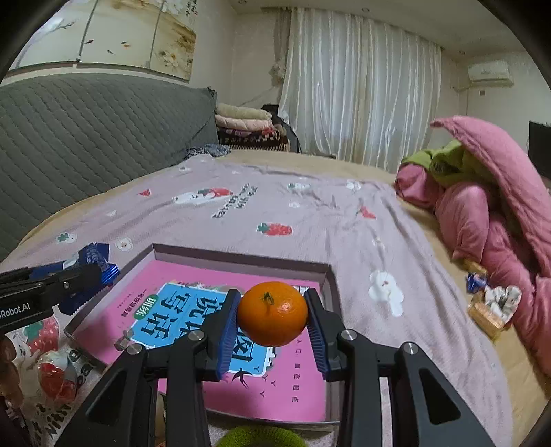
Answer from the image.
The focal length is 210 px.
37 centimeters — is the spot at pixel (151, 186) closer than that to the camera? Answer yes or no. No
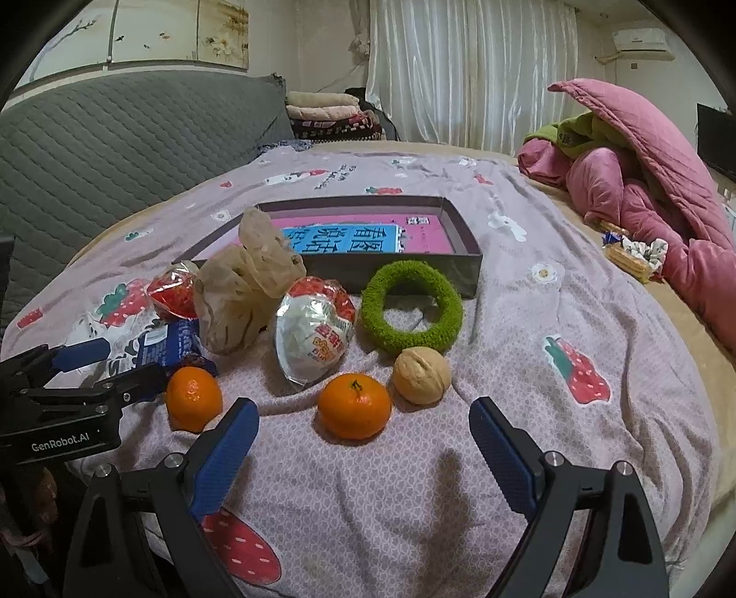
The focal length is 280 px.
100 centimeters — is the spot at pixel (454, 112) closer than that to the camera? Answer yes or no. No
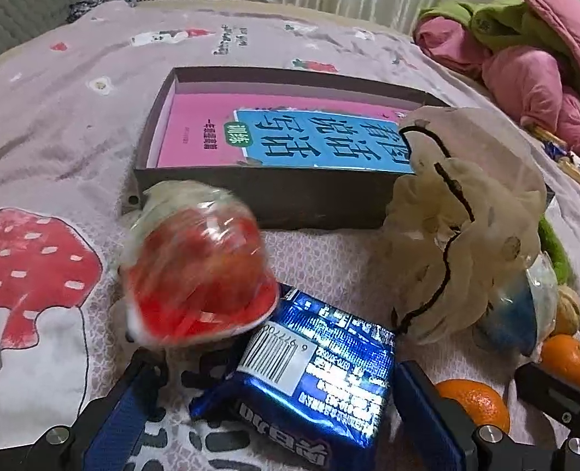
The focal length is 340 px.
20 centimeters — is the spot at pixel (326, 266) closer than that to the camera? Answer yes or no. Yes
